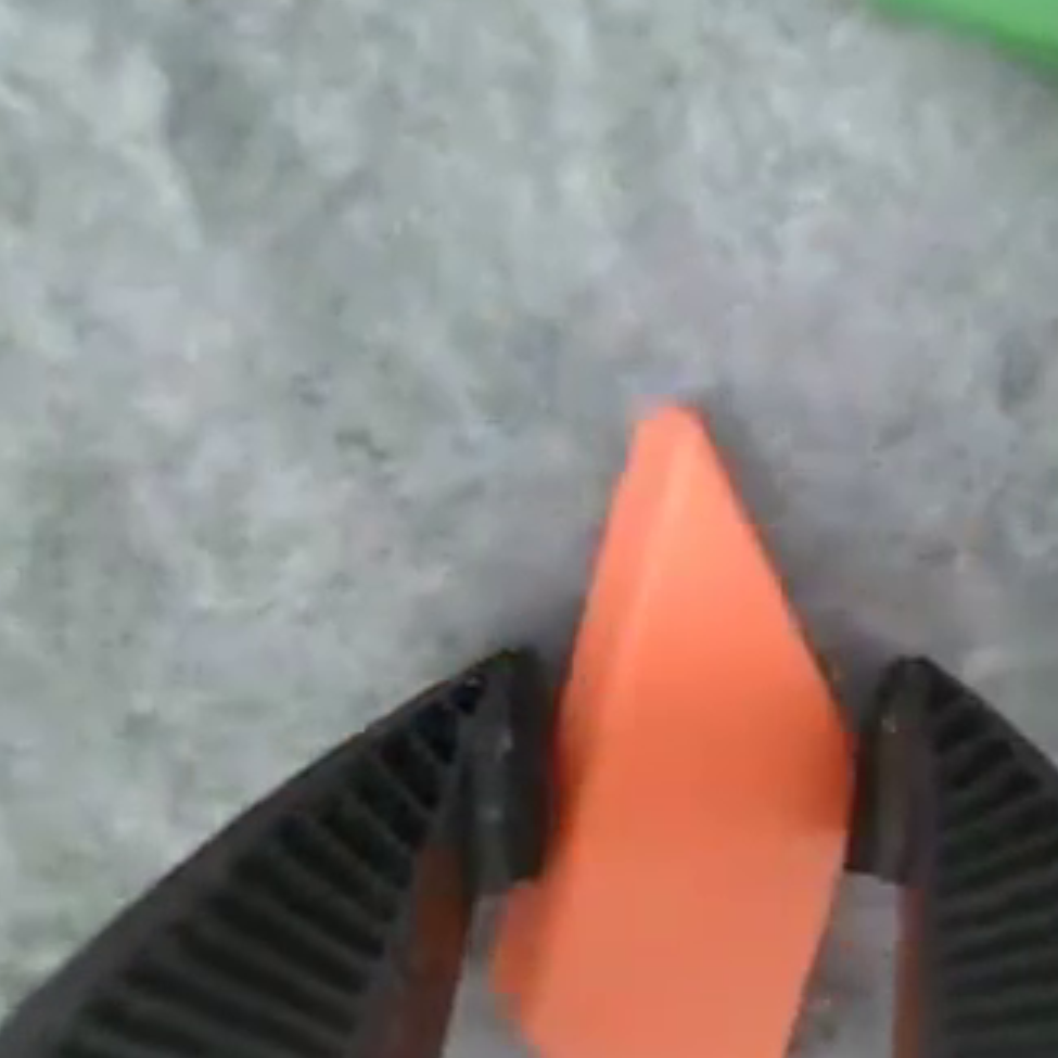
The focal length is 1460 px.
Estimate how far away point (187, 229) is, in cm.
10.8
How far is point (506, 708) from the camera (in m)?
0.113
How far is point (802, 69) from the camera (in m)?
0.115
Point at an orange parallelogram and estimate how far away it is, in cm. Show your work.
Position in the image: (659, 952)
Edge pixels: (561, 801), (839, 873)
Span in the image = √((839 - 561)² + (873 - 801)²) = 287 px
True span ≈ 2.3 cm
Depth = focal length · true span / span in the image = 1460 · 2.3 / 287 = 11.7 cm
